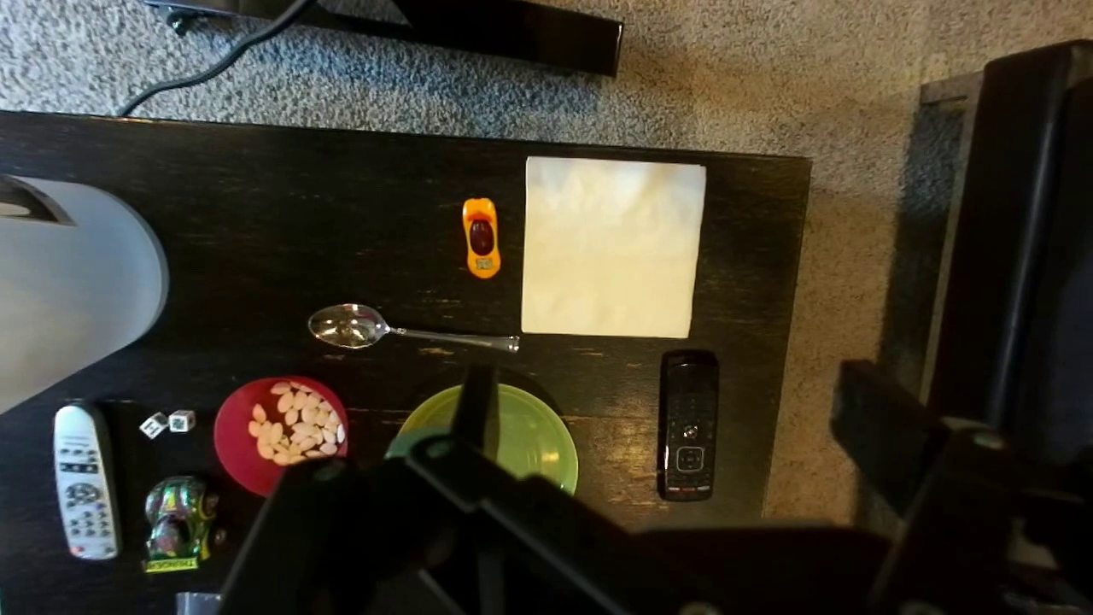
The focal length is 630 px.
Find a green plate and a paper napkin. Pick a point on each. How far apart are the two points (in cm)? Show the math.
Green plate: at (540, 436), depth: about 63.0 cm
Paper napkin: at (614, 247), depth: about 59.5 cm
Gap across the image: about 20.0 cm
Depth gap = 63.0 - 59.5 = 3.5 cm
Distance = sqrt(gap across the image^2 + depth gap^2) = sqrt(20.0^2 + 3.5^2) = 20.3 cm
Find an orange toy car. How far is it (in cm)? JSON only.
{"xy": [482, 238], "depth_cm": 58.3}
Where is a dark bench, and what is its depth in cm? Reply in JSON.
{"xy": [341, 222], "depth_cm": 58.0}
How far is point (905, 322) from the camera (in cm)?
104.2
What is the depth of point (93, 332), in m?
0.501
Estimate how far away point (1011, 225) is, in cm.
78.9
